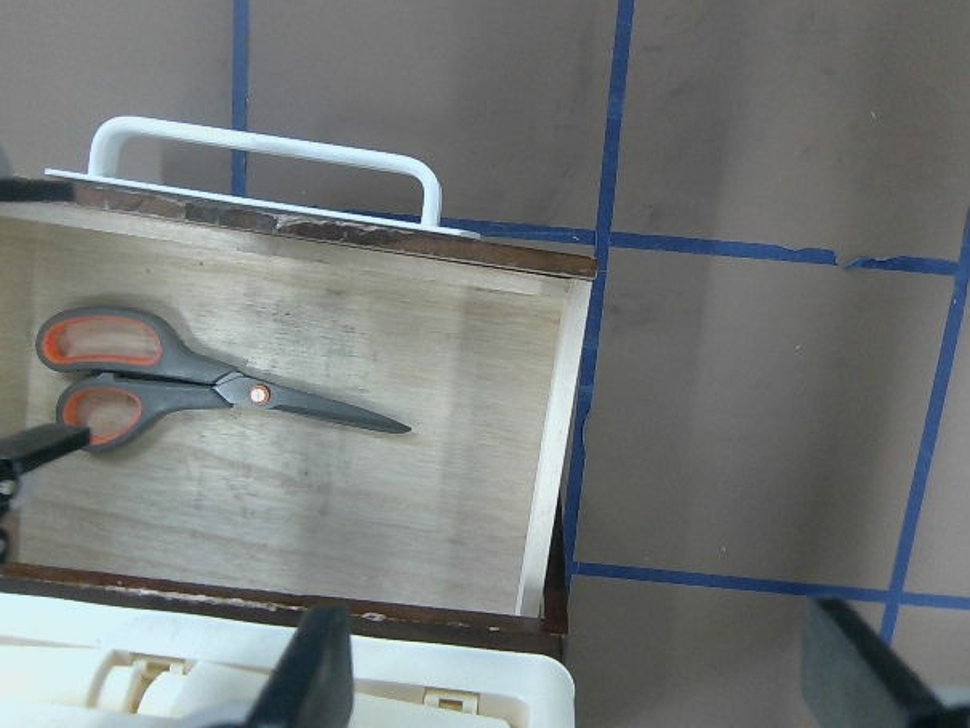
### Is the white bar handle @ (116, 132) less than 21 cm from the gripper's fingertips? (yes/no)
No

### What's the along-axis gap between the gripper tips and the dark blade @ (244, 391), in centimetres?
Approx. 22.3 cm

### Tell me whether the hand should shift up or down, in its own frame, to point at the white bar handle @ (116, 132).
Up

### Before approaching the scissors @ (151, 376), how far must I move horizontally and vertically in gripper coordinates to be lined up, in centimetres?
Left: 19.8 cm; up: 2.2 cm

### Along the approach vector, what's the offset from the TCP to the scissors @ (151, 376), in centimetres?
Approx. 22.1 cm

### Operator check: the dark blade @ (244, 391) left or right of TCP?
Left

